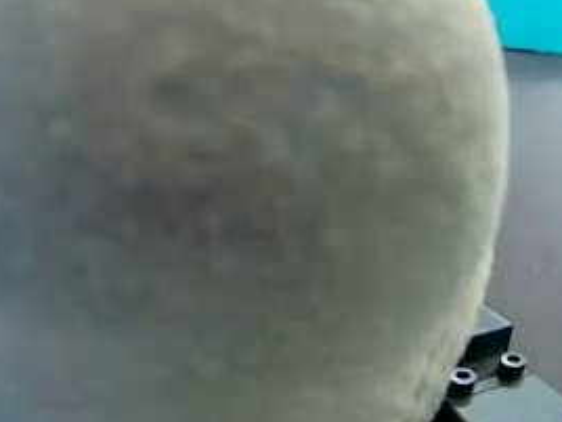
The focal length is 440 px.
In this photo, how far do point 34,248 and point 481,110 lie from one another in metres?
0.05

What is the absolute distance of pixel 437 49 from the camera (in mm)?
40

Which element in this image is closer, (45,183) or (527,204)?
(45,183)

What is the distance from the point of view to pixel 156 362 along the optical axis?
3.9cm

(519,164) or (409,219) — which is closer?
(409,219)

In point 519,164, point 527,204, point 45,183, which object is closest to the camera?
point 45,183

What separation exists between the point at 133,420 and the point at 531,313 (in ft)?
0.52

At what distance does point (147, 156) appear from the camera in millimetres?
35

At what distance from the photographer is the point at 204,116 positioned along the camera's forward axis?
1.39 inches

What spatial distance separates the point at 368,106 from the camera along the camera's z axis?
3.9cm

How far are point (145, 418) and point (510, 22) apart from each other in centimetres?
46.5

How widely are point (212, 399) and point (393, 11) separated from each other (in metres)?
0.04

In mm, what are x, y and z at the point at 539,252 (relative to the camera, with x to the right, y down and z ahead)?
(118, 24, 175)

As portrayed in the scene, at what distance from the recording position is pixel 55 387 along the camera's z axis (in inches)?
1.50

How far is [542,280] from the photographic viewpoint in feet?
0.53

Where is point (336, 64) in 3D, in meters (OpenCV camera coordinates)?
(0.005, -0.013, 0.037)

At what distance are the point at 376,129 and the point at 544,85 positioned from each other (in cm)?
39.0

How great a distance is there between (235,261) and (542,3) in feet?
1.59

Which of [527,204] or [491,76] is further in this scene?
[527,204]

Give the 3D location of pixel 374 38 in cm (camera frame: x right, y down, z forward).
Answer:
(0.9, -1.5, 3.7)

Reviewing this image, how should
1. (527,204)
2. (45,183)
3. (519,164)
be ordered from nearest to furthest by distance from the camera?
(45,183)
(527,204)
(519,164)

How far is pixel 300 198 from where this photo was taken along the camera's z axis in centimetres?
3.9

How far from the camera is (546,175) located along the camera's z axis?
0.22 metres
